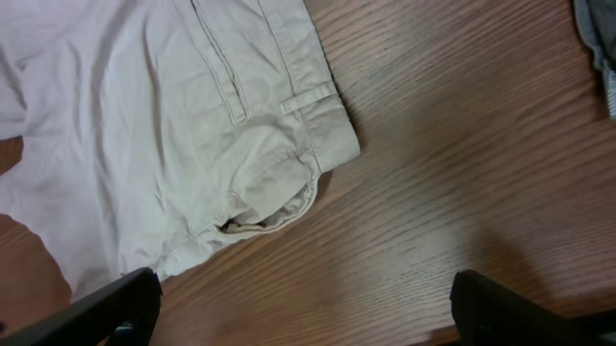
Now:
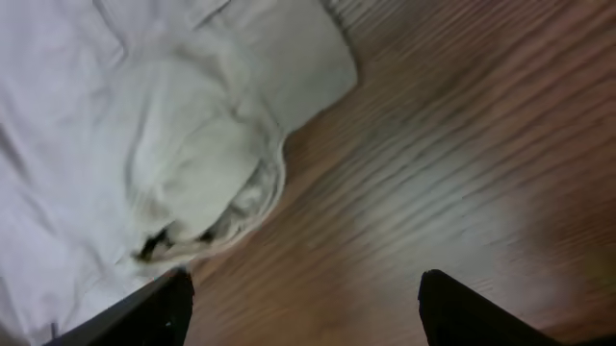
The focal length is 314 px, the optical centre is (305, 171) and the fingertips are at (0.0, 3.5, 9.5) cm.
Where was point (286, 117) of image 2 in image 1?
[323, 164]
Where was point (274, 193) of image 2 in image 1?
[308, 203]
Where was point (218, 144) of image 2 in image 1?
[287, 172]
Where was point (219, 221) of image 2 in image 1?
[272, 216]
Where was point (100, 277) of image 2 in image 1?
[187, 240]
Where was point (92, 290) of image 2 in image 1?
[178, 248]
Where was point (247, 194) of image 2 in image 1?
[293, 202]
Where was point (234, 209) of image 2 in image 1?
[283, 209]
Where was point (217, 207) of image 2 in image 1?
[277, 205]
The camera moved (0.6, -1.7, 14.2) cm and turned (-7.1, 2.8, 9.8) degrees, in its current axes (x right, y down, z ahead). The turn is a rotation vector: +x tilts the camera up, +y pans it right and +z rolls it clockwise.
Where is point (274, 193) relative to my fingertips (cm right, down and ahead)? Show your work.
Same point in image 1: (308, 203)
Lens distortion: small
Without the rotation = (308, 203) rotated by (7.1, -2.8, -9.8) degrees = (295, 165)
Shift in y = 165 − 193 = -28 px
Pixels from centre = 165 − 171 = -6 px
Depth = (focal length × move down − pixels from centre × move ahead) ÷ shift = (314 × (-1.7) − (-6) × 14.2) ÷ (-28) = (-533.8 − (-85.2)) ÷ (-28) = -448.6 ÷ (-28) = 16.0 cm
Right of the camera = (x − centre x) × depth ÷ focal length = (274 − 305) × 16.0 ÷ 314 = -1.6 cm
Down from the camera = (y − centre y) × depth ÷ focal length = (193 − 171) × 16.0 ÷ 314 = 1.1 cm
From the fingertips = (right, down, depth) − fingertips = (-1.6, 1.1, 16.0) − (0.0, 3.5, 9.5) = (-1.6, -2.4, 6.5) cm
Would the fingertips close on that exact spot? no
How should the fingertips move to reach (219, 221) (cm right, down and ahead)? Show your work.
Same point in image 1: (272, 216)
Lens distortion: small
Without the rotation = (272, 216) rotated by (7.1, -2.8, -9.8) degrees = (262, 183)
Shift in x = 262 − 219 = 43 px
Pixels from centre = 262 − 305 = -43 px
Depth = (focal length × move right − pixels from centre × move ahead) ÷ shift = (314 × 0.6 − (-43) × 14.2) ÷ 43 = (188.4 − (-610.6)) ÷ 43 = 799 ÷ 43 = 18.6 cm
Right of the camera = (x − centre x) × depth ÷ focal length = (219 − 305) × 18.6 ÷ 314 = -5.1 cm
Down from the camera = (y − centre y) × depth ÷ focal length = (221 − 171) × 18.6 ÷ 314 = 3.0 cm
From the fingertips = (right, down, depth) − fingertips = (-5.1, 3.0, 18.6) − (0.0, 3.5, 9.5) = (-5.1, -0.5, 9.1) cm
Would the fingertips close on that exact spot? no
